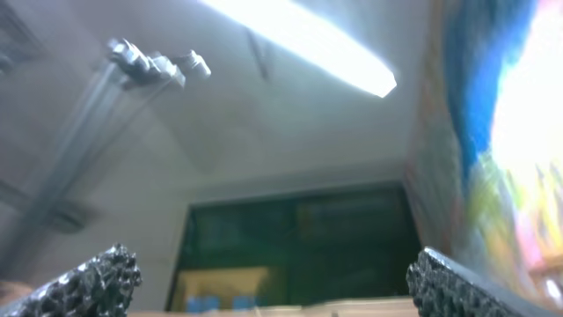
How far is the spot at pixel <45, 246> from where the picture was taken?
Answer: In this image, the depth of the spot at pixel <45, 246> is roughly 150.9 in.
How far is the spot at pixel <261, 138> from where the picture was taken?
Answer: In this image, the depth of the spot at pixel <261, 138> is roughly 103.1 in.
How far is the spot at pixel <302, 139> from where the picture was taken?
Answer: In this image, the depth of the spot at pixel <302, 139> is roughly 101.7 in.
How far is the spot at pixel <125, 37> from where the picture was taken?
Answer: In this image, the depth of the spot at pixel <125, 37> is roughly 70.4 in.
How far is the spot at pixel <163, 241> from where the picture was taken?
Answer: In this image, the depth of the spot at pixel <163, 241> is roughly 133.7 in.
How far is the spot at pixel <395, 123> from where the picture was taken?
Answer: In this image, the depth of the spot at pixel <395, 123> is roughly 91.5 in.
